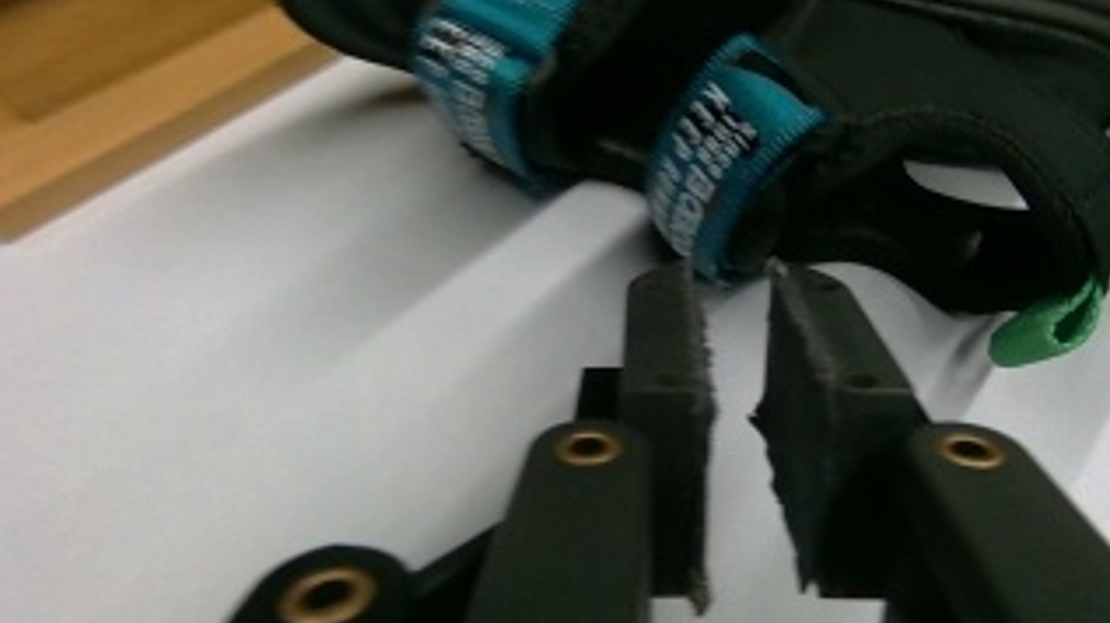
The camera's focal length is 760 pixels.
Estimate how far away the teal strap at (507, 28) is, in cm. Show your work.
True size ≈ 2.1 cm
Opposite edges: (434, 6), (551, 42)
Size in the image = √((551 - 434)² + (42 - 6)²) = 122 px
Distance from the camera = focal length × true size / size in the image = 760 × 2.1 / 122 = 13.1 cm
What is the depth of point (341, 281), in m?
0.173
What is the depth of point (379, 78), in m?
0.210
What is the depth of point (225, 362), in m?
0.159
